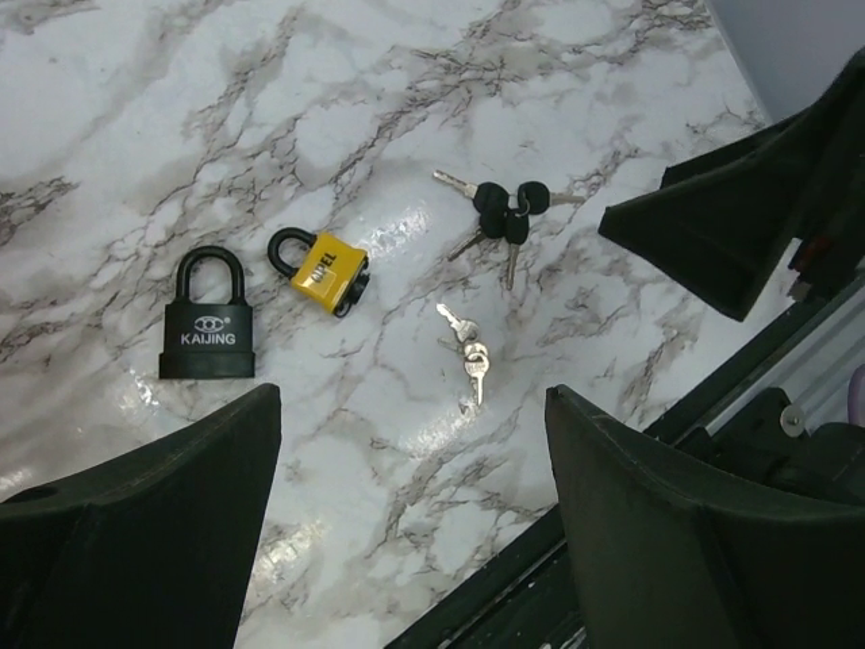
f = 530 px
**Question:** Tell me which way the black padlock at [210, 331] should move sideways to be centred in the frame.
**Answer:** Right.

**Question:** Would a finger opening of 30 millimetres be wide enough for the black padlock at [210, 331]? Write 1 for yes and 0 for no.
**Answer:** 0

